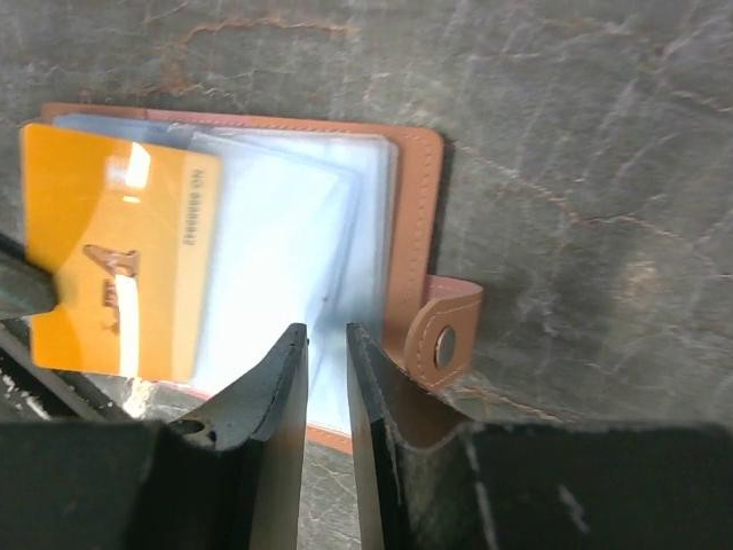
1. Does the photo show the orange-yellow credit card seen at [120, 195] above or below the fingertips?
Above.
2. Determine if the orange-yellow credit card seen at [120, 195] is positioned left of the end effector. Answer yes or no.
Yes.
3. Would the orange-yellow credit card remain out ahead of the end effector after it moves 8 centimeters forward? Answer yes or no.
No.
